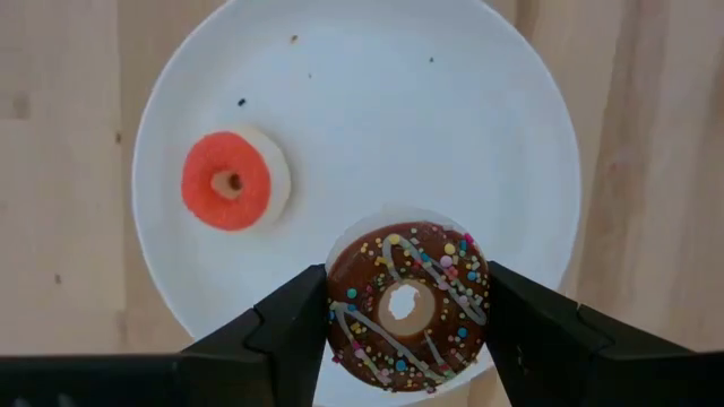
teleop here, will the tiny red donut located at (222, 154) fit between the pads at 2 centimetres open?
No.
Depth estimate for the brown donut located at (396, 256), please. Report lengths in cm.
About 8.7 centimetres.
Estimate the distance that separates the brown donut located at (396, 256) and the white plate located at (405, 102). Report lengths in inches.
About 4.0 inches.
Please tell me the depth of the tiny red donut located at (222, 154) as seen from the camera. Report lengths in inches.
About 6.2 inches.
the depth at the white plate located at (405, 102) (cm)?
About 16.9 centimetres.
